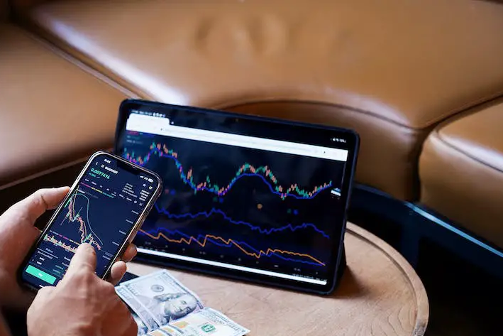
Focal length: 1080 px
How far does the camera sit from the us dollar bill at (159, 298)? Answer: Roughly 1.102 m.
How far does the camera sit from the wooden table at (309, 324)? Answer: Roughly 1.080 m.
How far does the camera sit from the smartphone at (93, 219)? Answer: Roughly 1.075 m.
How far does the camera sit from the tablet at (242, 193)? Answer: Roughly 1.148 m.
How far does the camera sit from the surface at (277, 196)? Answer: Roughly 1.138 m.
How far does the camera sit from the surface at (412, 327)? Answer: Roughly 1.066 m.
